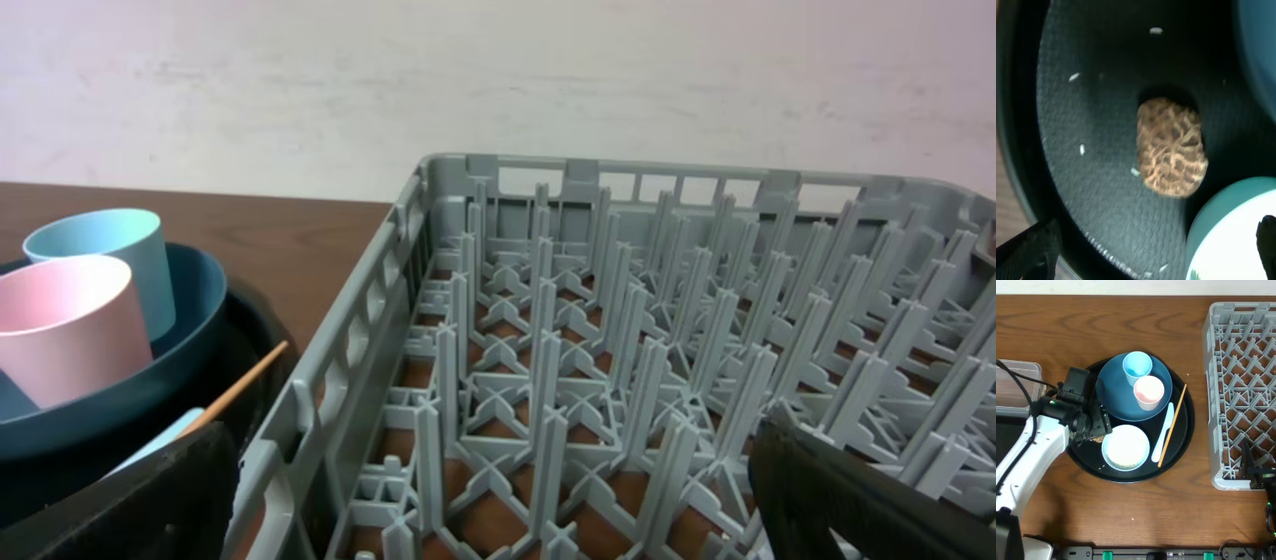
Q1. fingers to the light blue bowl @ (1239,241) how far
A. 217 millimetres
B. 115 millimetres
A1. B.

